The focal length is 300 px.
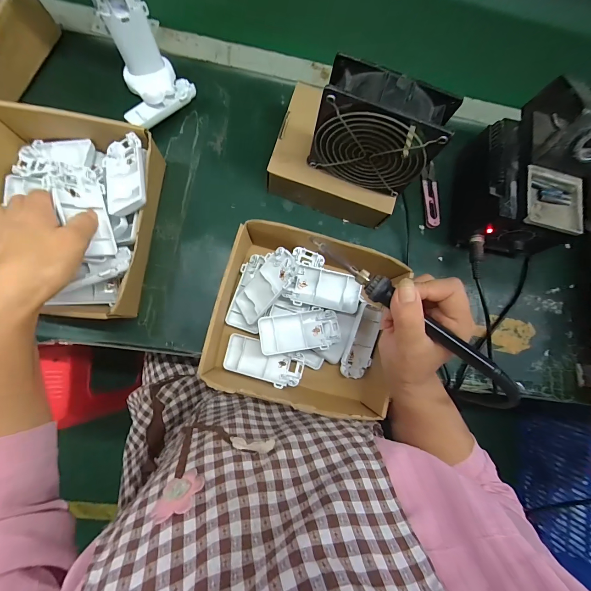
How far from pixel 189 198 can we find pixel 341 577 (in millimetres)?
406

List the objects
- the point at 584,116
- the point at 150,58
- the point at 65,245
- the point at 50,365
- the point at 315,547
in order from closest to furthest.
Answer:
1. the point at 315,547
2. the point at 65,245
3. the point at 584,116
4. the point at 150,58
5. the point at 50,365

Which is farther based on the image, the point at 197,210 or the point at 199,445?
the point at 197,210

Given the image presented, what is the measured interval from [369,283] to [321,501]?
0.564 ft

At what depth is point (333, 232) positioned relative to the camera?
42.3 centimetres

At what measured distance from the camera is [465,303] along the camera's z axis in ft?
0.786

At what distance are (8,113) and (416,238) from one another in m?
0.514

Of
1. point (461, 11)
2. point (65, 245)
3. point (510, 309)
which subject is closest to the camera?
point (65, 245)

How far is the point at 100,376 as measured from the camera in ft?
2.911

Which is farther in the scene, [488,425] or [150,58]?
[488,425]

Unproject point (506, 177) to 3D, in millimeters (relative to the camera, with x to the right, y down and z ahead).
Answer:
(255, -143, 365)

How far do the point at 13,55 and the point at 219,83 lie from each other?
23.6 cm

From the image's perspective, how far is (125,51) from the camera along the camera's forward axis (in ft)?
1.179

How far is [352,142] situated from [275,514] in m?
0.335

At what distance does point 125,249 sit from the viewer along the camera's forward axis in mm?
335

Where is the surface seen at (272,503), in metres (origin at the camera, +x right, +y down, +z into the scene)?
(-0.018, 0.161, 0.234)

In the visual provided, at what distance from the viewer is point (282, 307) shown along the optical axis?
380mm

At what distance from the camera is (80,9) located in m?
0.400

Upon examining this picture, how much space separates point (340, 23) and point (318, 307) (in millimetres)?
589

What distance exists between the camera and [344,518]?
0.211 metres

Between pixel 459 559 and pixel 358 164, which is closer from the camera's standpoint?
pixel 459 559

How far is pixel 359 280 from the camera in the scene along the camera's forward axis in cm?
26.3

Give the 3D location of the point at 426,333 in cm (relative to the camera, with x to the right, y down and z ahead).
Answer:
(10.8, 3.2, 24.9)
